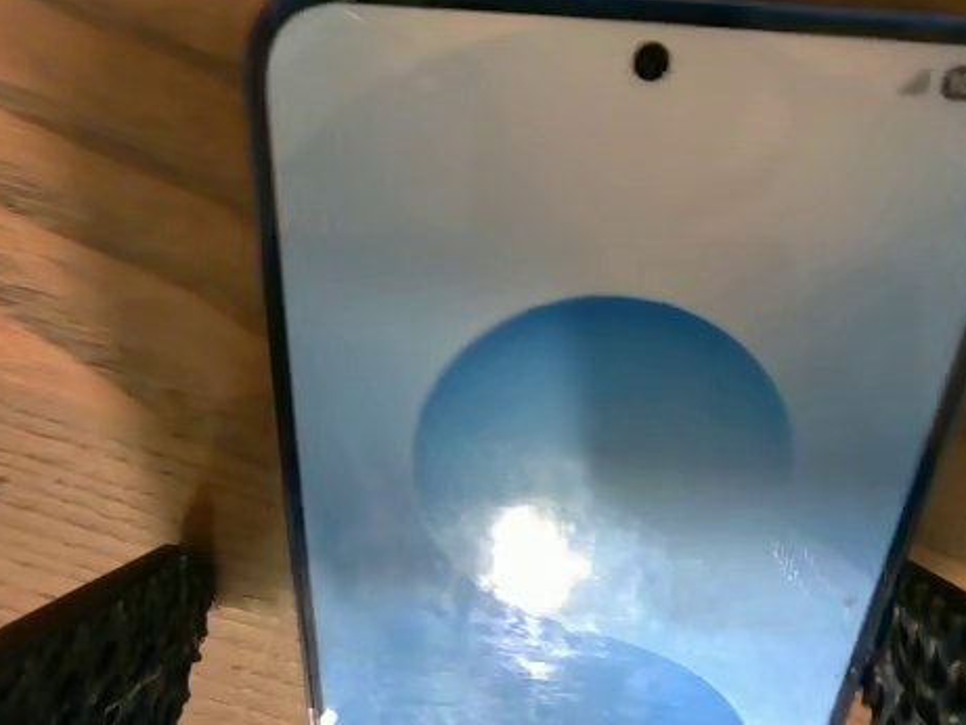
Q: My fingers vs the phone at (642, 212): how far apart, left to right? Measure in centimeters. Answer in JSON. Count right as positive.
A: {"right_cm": 1.2}
